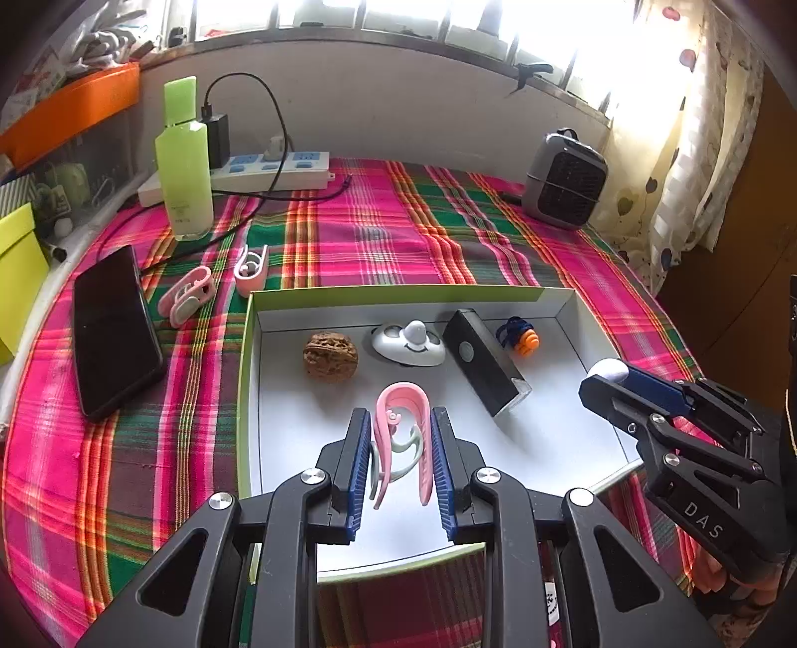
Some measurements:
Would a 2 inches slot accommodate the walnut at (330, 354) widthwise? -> Yes.
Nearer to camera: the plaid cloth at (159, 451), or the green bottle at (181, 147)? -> The plaid cloth is nearer.
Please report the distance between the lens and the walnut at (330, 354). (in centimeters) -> About 15.6 centimeters.
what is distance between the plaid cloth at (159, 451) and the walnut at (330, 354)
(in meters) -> Approximately 0.116 meters.
